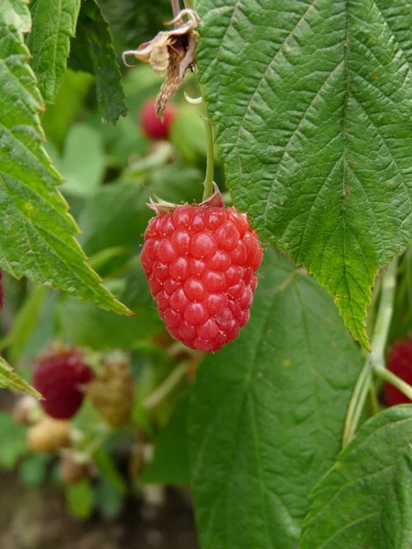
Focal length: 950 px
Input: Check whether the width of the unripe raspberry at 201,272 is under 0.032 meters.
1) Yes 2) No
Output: 1)
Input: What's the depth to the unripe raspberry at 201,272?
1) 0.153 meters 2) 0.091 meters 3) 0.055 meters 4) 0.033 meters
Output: 1)
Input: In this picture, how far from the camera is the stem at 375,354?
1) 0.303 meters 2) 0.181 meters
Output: 2)
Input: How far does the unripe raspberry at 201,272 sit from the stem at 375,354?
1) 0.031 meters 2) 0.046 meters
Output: 2)
